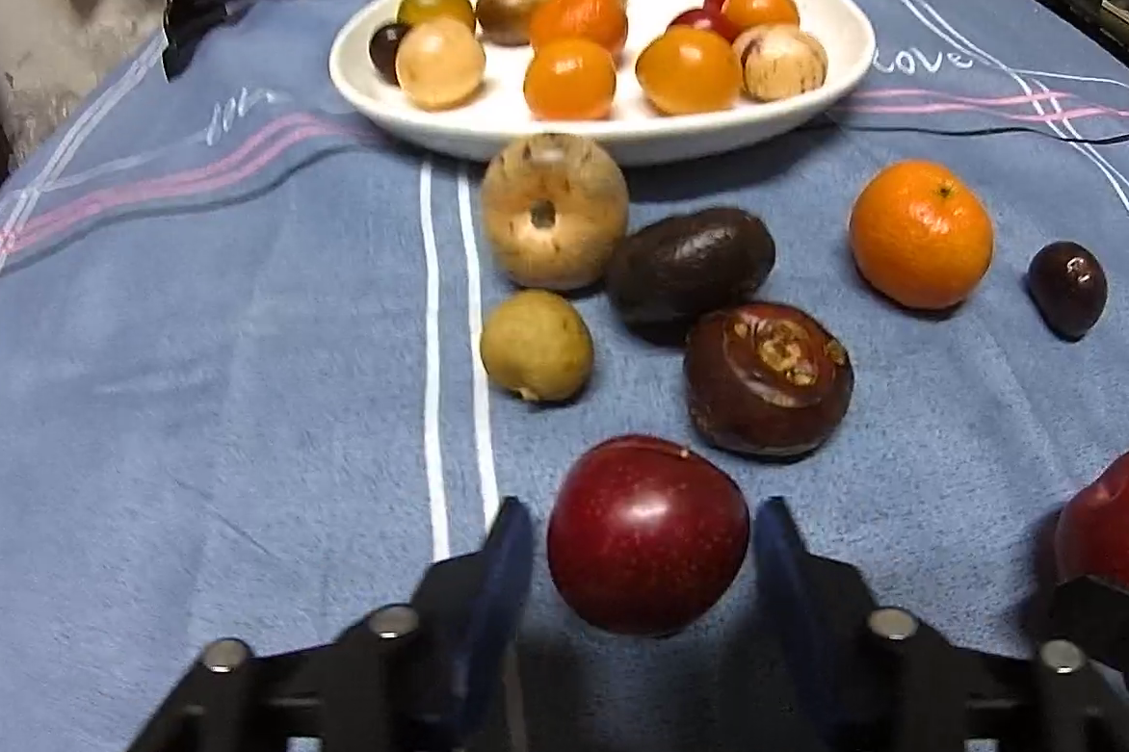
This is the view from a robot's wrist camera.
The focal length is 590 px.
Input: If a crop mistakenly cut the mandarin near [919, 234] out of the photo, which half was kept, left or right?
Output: left
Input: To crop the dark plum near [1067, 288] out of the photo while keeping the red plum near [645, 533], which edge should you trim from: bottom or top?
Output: top
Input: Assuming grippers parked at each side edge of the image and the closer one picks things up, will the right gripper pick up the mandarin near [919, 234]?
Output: yes
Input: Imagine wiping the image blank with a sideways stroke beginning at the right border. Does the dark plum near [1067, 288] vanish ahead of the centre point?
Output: yes
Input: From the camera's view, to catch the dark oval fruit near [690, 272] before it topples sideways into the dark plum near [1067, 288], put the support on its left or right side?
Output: right
